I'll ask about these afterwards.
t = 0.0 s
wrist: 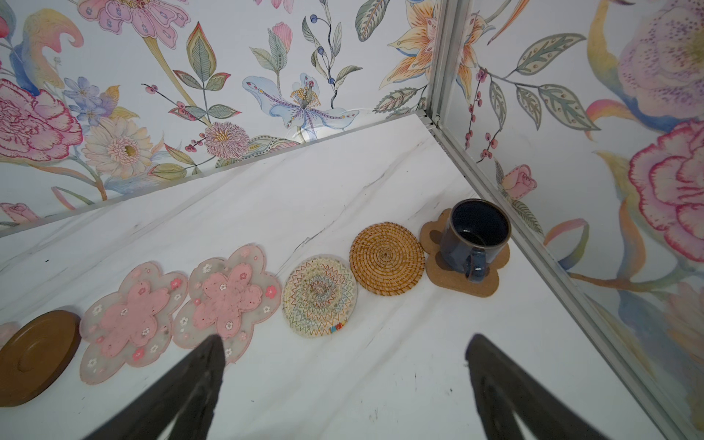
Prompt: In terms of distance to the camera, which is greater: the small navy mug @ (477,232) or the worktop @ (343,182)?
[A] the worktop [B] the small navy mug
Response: [A] the worktop

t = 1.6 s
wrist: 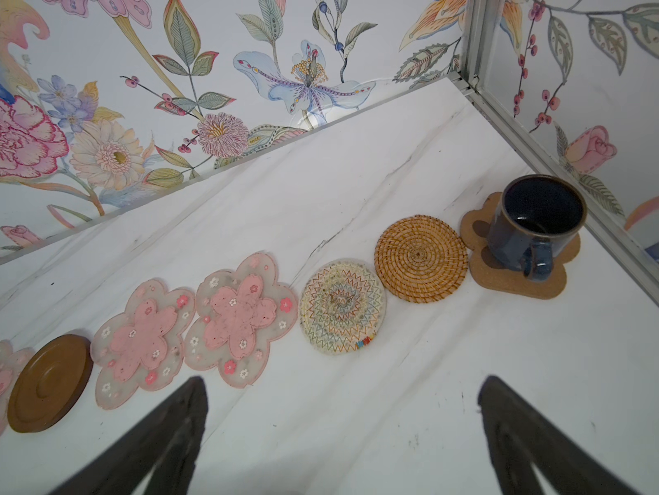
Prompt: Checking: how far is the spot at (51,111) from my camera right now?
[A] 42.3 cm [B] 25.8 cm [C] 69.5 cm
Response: [A] 42.3 cm

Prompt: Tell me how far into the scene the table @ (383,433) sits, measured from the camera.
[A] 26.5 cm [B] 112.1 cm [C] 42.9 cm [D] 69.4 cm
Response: [A] 26.5 cm

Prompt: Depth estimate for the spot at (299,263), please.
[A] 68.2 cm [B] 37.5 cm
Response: [B] 37.5 cm

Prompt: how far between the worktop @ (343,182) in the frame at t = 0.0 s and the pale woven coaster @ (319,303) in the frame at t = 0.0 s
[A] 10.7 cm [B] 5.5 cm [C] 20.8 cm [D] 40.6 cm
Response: [C] 20.8 cm

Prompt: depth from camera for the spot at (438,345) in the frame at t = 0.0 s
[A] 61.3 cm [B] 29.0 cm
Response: [B] 29.0 cm

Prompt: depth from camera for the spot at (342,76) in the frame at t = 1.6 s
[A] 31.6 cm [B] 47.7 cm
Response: [B] 47.7 cm

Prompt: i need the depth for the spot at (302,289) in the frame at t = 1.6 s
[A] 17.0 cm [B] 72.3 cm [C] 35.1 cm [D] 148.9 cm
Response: [C] 35.1 cm

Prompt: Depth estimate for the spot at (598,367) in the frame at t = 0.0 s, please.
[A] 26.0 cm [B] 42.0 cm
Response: [A] 26.0 cm

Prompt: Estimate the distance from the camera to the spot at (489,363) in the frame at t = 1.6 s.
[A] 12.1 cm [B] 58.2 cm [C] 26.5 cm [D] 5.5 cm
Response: [C] 26.5 cm

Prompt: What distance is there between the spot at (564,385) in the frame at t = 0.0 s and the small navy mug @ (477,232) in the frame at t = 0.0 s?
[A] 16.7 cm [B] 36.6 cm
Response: [A] 16.7 cm

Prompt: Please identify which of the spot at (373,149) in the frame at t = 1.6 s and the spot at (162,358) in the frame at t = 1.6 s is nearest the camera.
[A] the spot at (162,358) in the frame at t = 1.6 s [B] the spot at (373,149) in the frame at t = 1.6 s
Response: [A] the spot at (162,358) in the frame at t = 1.6 s

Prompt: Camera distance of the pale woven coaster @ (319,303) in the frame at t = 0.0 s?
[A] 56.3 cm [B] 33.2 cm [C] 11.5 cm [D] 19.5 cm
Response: [B] 33.2 cm

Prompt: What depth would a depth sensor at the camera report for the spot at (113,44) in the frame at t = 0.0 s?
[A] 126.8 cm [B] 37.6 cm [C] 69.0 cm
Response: [B] 37.6 cm

